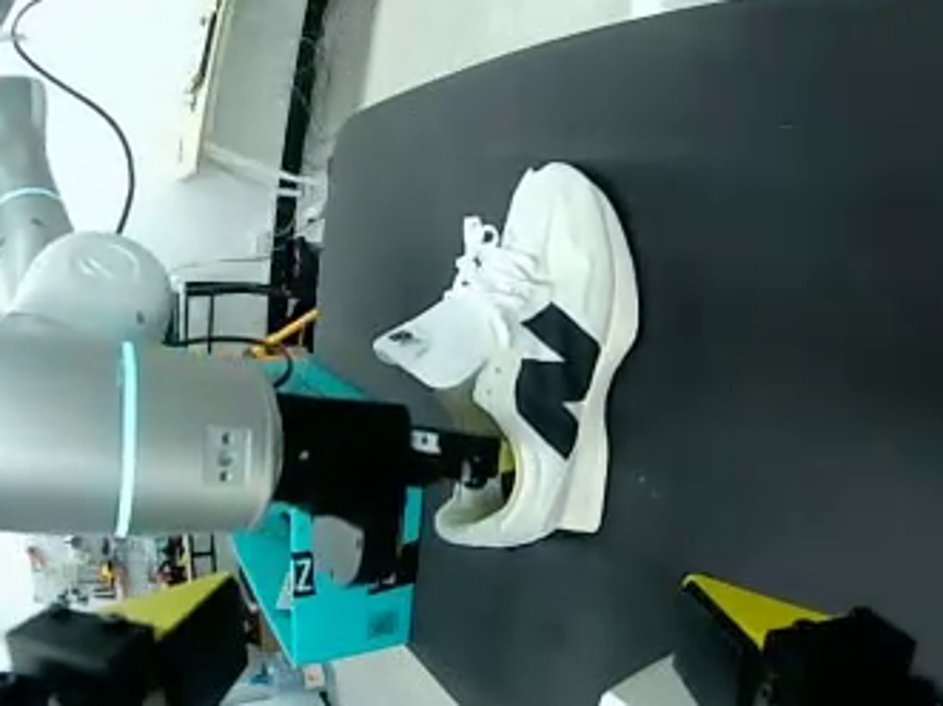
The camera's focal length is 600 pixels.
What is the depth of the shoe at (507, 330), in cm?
45.0
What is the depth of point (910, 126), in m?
0.24
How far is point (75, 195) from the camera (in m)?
2.64
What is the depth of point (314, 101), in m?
3.23
